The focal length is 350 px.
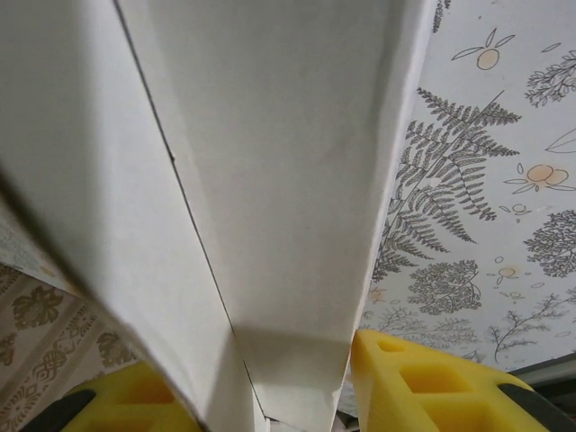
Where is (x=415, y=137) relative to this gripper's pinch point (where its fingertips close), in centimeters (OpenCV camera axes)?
(6.2, -7.6, 8.5)

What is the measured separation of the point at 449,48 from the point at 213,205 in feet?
0.441

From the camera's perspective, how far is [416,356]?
0.074 metres

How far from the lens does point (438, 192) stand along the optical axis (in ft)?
0.651

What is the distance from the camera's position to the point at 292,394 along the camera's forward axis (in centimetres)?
10.7

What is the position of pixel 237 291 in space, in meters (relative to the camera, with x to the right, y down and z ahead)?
(-0.011, 0.016, 0.075)

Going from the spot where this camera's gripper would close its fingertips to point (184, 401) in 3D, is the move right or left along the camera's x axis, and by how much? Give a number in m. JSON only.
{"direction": "left", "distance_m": 0.019}

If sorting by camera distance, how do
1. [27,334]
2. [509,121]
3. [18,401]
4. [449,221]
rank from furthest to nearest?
[27,334], [18,401], [449,221], [509,121]

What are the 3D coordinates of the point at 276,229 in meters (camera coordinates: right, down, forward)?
(-0.003, 0.002, 0.064)

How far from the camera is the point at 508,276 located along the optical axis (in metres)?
0.230

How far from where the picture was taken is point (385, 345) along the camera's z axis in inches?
3.20

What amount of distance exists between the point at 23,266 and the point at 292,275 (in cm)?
55.8

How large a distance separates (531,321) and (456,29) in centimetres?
22.2

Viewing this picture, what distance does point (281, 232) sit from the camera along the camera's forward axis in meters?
0.064

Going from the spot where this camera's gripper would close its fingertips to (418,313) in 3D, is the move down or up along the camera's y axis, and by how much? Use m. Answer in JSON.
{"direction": "down", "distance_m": 0.045}

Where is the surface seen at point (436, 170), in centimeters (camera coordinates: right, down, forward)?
(7.8, -2.4, 18.9)

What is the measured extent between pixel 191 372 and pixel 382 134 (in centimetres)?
5.1

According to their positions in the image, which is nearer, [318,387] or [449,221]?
[318,387]

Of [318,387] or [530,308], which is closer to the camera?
[318,387]

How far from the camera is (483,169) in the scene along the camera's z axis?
0.180 metres

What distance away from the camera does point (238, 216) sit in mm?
63

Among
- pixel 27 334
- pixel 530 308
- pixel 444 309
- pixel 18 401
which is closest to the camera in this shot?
pixel 530 308

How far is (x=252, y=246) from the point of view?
67mm

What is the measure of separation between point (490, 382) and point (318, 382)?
49mm

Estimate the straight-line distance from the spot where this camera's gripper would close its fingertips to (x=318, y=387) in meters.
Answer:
0.018

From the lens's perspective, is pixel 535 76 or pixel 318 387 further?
pixel 535 76

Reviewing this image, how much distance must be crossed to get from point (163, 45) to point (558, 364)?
1.213ft
